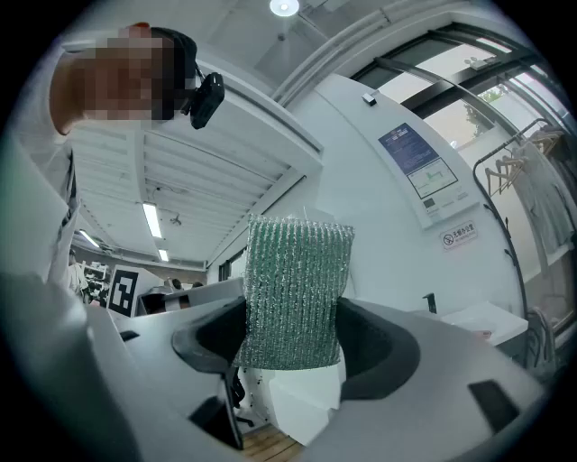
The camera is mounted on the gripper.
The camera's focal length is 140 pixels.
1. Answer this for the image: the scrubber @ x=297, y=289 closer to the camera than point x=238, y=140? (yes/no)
Yes.
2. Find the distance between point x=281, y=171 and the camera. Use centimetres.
The camera is 175.2 cm from point x=281, y=171.
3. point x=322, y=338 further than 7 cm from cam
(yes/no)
Yes.
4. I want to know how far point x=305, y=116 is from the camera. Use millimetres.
Point x=305, y=116 sits about 2041 mm away.
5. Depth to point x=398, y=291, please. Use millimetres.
I'd say 686 mm.
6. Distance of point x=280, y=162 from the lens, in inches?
The depth is 63.9 in.
